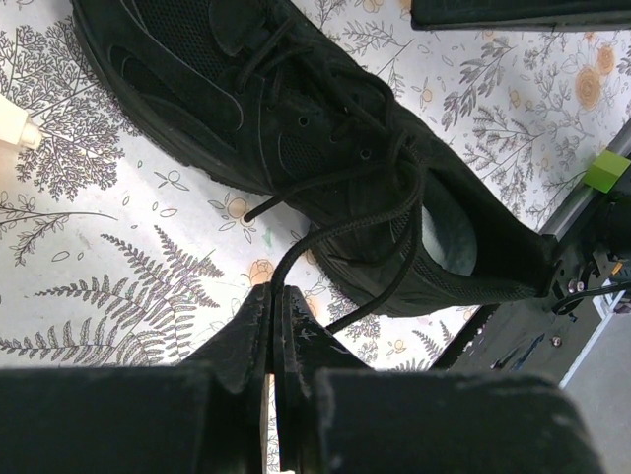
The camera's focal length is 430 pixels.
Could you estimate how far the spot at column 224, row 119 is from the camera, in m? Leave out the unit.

0.192

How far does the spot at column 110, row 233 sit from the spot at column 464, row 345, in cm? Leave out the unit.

28.6

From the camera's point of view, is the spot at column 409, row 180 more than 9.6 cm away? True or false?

true

